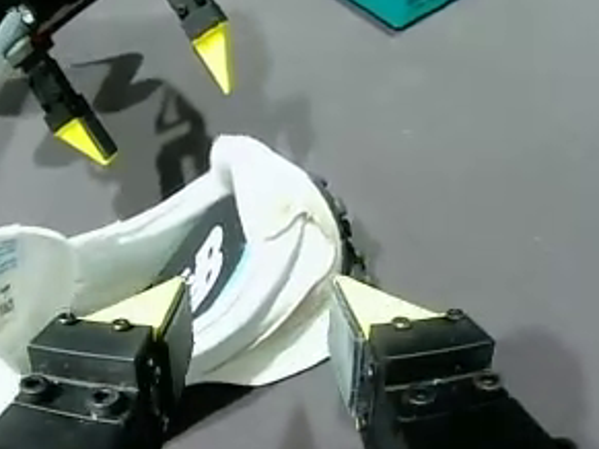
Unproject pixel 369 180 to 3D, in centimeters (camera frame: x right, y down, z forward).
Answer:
(4.7, -2.9, 29.0)

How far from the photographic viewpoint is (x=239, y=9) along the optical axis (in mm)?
470

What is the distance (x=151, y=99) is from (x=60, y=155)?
0.122 meters

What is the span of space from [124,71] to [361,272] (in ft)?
1.305

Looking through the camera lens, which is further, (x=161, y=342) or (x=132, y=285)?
(x=132, y=285)

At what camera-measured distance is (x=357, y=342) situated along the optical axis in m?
0.093

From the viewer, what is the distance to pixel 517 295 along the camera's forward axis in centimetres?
21.9

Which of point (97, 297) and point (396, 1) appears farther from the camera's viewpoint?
point (396, 1)

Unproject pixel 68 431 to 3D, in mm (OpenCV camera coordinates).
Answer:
(-40, 41, 66)

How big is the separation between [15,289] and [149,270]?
3.06 inches

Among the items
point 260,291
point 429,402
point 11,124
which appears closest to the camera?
point 429,402

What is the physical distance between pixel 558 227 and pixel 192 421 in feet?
0.784

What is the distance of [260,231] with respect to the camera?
0.173 m

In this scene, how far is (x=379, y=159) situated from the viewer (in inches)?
11.65

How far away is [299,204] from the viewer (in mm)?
178

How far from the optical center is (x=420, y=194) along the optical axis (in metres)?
0.272

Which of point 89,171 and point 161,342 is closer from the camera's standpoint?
point 161,342

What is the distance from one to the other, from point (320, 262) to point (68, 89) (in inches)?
7.36

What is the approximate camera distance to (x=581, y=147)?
0.246 m

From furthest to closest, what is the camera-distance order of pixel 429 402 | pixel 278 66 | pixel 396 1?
pixel 278 66 → pixel 396 1 → pixel 429 402

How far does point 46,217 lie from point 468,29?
42.8 centimetres

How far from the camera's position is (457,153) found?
278 millimetres

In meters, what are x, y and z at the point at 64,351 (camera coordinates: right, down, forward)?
(-0.047, 0.029, 0.080)
